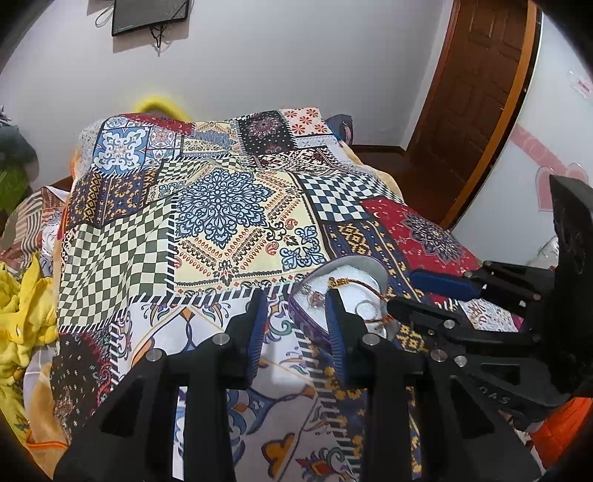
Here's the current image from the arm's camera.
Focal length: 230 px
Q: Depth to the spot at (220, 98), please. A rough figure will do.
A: 41in
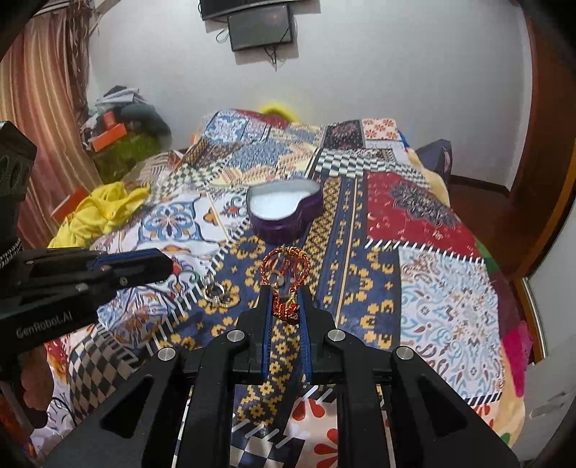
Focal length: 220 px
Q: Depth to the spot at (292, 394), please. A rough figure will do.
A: 5in
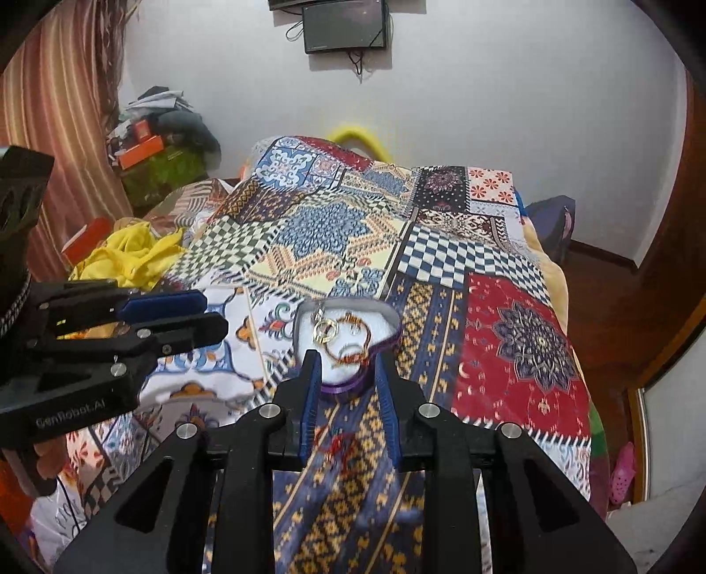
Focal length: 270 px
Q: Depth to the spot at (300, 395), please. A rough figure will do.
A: 3in
